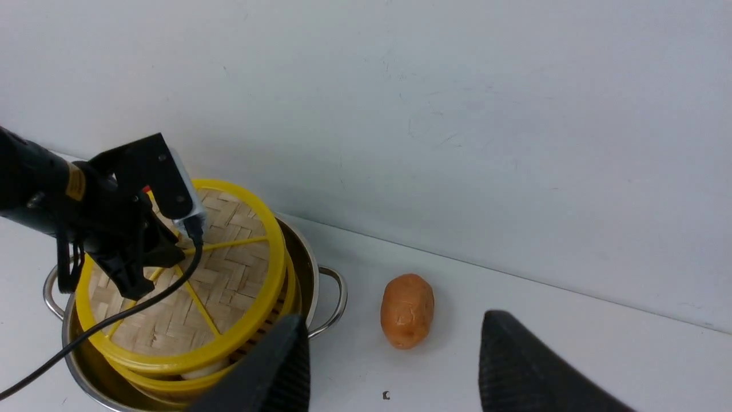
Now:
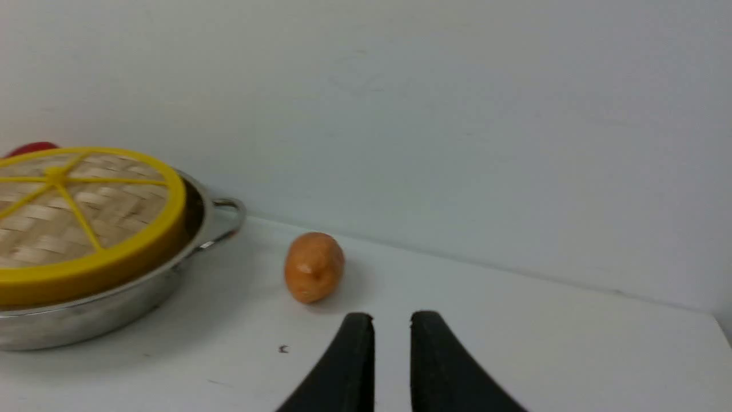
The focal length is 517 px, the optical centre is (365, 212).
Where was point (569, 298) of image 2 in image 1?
[640, 336]
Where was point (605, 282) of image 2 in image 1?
[681, 315]
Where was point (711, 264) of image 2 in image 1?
out of view
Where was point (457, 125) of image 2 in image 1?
[540, 191]
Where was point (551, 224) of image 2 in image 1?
[630, 270]
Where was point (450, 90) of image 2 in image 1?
[534, 165]
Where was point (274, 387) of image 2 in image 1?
out of view
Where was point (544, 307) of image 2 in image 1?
[614, 347]
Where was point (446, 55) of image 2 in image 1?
[531, 138]
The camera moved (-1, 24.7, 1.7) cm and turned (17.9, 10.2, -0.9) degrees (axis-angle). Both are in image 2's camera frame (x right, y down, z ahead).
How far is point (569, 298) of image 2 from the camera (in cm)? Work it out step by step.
Match in image 1: (640, 336)
Lens distortion: small
Corrected for the turn = (640, 336) rotated by (-17.9, -10.2, 0.9) degrees = (555, 513)
Shift in y = 513 - 298 = 215 px
Pixels from centre = 513 - 212 = 301 px
Depth = (focal length * move down - pixels from centre * move ahead) / shift = (517 * 24.7 - 301 * 1.7) / 215 = (12769.9 - 511.7) / 215 = 12258.2 / 215 = 57.0 cm
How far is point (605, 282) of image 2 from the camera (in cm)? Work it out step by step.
Match in image 1: (681, 315)
Lens distortion: small
Corrected for the turn = (681, 315) rotated by (-17.9, -10.2, 0.9) degrees = (590, 486)
Shift in y = 486 - 282 = 204 px
Pixels from centre = 486 - 212 = 274 px
Depth = (focal length * move down - pixels from centre * move ahead) / shift = (517 * 24.7 - 274 * 1.7) / 204 = (12769.9 - 465.8) / 204 = 12304.1 / 204 = 60.3 cm
